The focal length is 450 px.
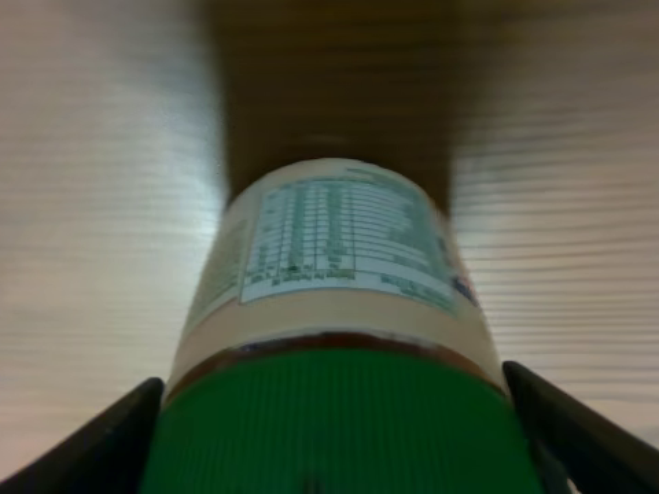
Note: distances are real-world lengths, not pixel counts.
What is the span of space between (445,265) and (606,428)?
0.119 feet

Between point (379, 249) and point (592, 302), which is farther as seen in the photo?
point (592, 302)

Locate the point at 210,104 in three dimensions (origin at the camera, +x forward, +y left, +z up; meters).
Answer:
(0.104, 0.028, 0.034)

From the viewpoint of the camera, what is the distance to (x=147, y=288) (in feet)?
0.464

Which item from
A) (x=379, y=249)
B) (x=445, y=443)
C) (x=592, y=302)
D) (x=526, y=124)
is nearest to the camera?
(x=445, y=443)

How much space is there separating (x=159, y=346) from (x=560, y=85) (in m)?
0.146

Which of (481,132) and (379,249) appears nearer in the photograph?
(379,249)

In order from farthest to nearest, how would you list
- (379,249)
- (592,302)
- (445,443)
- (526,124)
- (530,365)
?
(530,365), (592,302), (526,124), (379,249), (445,443)

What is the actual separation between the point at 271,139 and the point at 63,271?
0.267 ft

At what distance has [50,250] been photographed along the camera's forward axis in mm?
132

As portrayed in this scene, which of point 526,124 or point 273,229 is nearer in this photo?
point 273,229

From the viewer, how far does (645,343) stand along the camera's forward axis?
155mm

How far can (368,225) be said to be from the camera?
8.6 cm

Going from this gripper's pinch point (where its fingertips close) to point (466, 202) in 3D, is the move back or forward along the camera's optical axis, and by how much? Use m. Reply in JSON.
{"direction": "forward", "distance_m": 0.026}

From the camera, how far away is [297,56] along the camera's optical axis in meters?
0.098

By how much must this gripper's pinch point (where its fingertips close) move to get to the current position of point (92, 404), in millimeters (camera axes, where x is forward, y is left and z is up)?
(87, 96, -31)

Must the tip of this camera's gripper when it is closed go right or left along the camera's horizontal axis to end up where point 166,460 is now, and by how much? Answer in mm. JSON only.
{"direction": "left", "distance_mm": 20}

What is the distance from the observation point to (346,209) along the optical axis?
0.089m

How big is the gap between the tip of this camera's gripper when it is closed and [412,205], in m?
0.048

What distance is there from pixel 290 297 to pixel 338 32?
0.059m

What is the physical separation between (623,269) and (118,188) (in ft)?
0.486

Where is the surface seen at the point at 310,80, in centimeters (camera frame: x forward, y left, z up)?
(10.1, 0.4, 3.8)

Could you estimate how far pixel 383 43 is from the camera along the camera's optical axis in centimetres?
9.6

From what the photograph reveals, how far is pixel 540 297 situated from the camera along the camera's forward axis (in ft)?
0.466

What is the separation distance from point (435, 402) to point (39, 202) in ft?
0.387

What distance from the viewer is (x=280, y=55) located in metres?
0.098

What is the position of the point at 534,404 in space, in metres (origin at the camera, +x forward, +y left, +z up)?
(0.080, -0.037, -0.028)
